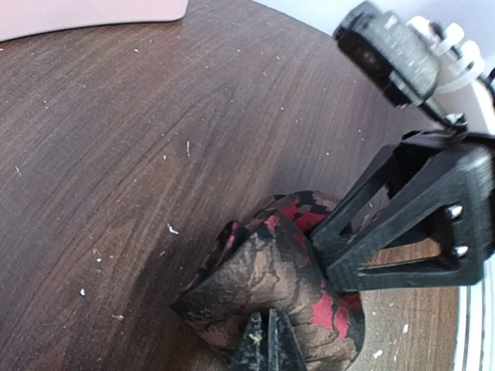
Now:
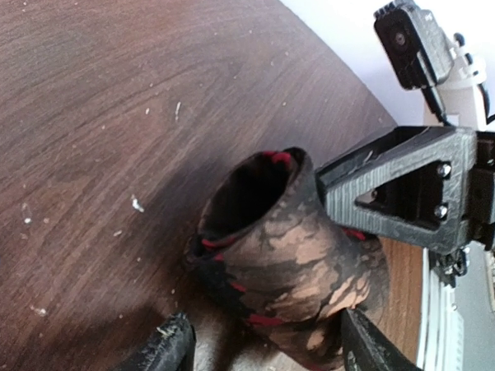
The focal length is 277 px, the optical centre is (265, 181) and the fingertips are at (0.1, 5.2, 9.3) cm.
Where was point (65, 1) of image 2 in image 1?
[75, 87]
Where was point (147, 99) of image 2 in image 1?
[162, 147]
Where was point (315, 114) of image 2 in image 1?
[315, 107]
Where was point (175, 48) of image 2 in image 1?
[174, 95]
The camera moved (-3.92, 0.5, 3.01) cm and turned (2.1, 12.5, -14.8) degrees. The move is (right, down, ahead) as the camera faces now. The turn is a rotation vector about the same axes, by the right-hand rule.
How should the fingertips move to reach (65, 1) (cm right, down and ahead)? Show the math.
Match in image 1: (75, 87)
Lens distortion: too large to triangulate
Estimated depth ≈ 12.9 cm
Right of the camera ≈ -13.9 cm
Down from the camera ≈ -12.5 cm
Offset = (right, down, depth) - fingertips = (-13.9, -12.5, 12.9) - (0.1, 5.2, 9.3) = (-14.0, -17.7, 3.6) cm
Would the fingertips close on that exact spot? no
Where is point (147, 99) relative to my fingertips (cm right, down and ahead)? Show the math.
Match in image 1: (162, 147)
Lens distortion: too large to triangulate
Estimated depth ≈ 14.2 cm
Right of the camera ≈ -6.7 cm
Down from the camera ≈ -4.7 cm
Offset = (right, down, depth) - fingertips = (-6.7, -4.7, 14.2) - (0.1, 5.2, 9.3) = (-6.8, -9.9, 4.9) cm
Would the fingertips close on that exact spot? no
